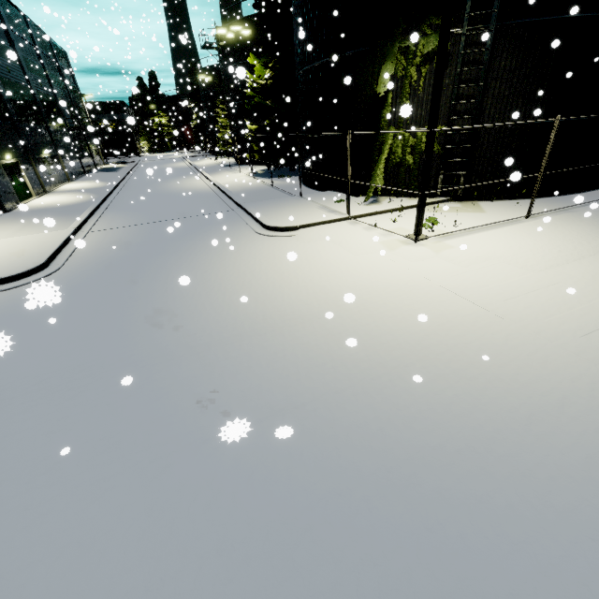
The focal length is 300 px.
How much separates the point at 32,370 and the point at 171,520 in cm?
425

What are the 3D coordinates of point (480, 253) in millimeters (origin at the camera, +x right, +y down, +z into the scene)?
(5069, -1297, 8383)

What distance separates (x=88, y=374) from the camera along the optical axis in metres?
5.15

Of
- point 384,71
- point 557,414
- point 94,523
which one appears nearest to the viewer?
point 94,523

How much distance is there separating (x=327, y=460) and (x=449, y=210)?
12013 millimetres

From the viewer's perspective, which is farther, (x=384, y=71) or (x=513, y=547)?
(x=384, y=71)

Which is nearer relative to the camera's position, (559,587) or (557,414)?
(559,587)

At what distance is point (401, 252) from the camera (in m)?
8.93

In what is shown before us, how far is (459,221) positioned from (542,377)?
7994 millimetres

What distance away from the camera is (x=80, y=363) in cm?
543

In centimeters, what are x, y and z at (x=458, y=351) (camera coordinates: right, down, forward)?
(269, 88, 507)

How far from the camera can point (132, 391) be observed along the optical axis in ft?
15.6

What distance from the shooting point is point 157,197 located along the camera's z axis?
20062 mm

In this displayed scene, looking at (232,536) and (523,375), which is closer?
(232,536)

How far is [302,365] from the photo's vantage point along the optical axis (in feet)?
16.5

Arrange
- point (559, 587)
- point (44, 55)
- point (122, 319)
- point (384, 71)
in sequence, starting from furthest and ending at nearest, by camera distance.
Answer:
point (44, 55), point (384, 71), point (122, 319), point (559, 587)

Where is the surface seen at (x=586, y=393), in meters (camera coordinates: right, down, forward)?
(3.99, 1.31, 4.16)

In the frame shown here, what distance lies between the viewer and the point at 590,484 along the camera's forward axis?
316 centimetres

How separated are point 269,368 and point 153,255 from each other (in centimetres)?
742

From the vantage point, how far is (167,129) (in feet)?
244

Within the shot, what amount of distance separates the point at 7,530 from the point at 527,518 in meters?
5.28

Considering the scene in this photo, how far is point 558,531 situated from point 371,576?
72.1 inches

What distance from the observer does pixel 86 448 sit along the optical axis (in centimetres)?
391
